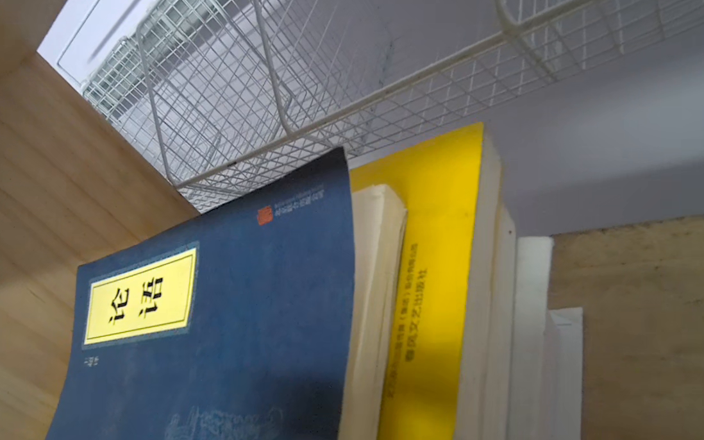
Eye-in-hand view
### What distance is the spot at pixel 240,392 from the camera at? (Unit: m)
0.110 meters

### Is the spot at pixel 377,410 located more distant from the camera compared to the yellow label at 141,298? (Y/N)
N

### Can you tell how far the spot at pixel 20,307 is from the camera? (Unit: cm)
21.4 centimeters

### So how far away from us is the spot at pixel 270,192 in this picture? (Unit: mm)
127 millimeters

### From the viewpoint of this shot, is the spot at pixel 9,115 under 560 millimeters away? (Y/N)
Y

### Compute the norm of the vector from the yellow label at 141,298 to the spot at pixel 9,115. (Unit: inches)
5.9 inches

